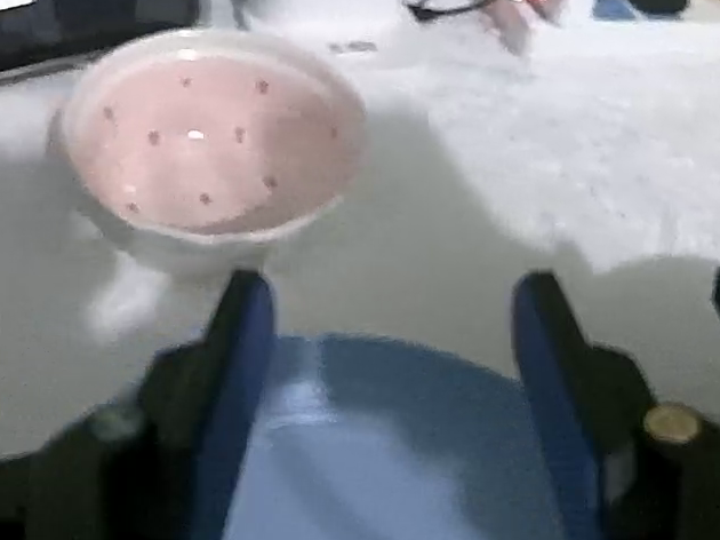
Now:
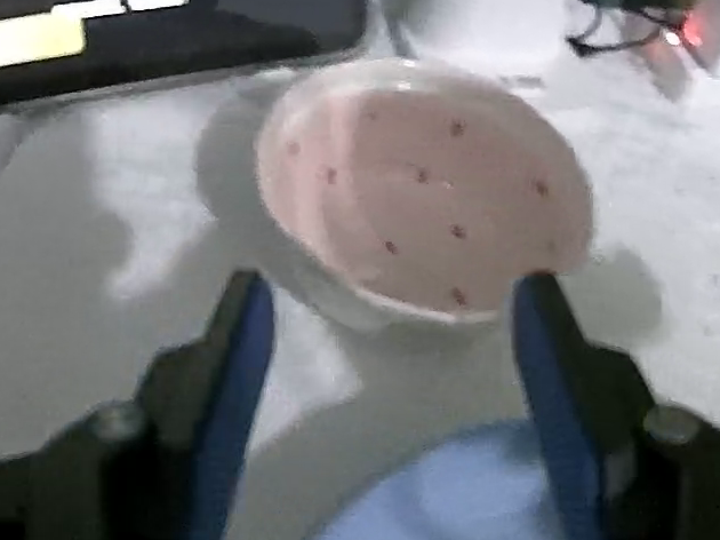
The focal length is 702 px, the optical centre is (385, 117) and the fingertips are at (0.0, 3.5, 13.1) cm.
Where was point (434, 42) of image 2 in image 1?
[266, 17]
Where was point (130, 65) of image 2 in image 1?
out of view
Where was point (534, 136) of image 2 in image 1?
[330, 89]
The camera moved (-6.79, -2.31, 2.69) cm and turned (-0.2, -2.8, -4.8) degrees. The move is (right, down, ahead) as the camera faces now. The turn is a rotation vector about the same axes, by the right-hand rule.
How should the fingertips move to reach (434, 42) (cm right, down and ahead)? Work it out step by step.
Same point in image 1: (266, 17)
Lens distortion: small
Without the rotation = (266, 17) rotated by (0.2, 2.8, 4.8) degrees = (310, 7)
Disparity in x = 310 − 434 = -124 px
Pixels from centre = 310 − 385 = -75 px
Depth = (focal length × move right − pixels from centre × move ahead) ÷ disparity = (702 × (-6.79) − (-75) × 2.69) ÷ (-124) = (-4766.58 − (-201.75)) ÷ (-124) = -4564.83 ÷ (-124) = 36.8 cm
Right of the camera = (x − centre x) × depth ÷ focal length = (434 − 385) × 36.8 ÷ 702 = 2.6 cm
Down from the camera = (y − centre y) × depth ÷ focal length = (42 − 117) × 36.8 ÷ 702 = -3.9 cm
Offset = (right, down, depth) − fingertips = (2.6, -3.9, 36.8) − (0.0, 3.5, 13.1) = (2.6, -7.4, 23.7) cm
Between the fingers? no
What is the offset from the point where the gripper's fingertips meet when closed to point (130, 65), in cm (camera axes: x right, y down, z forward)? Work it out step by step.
Same point in image 1: out of view, so can't triangulate
Depth ≈ 29.6 cm
Right of the camera ≈ -11.3 cm
Down from the camera ≈ -2.3 cm
Offset = (right, down, depth) − fingertips = (-11.3, -2.3, 29.6) − (0.0, 3.5, 13.1) = (-11.3, -5.8, 16.5) cm
Between the fingers? no
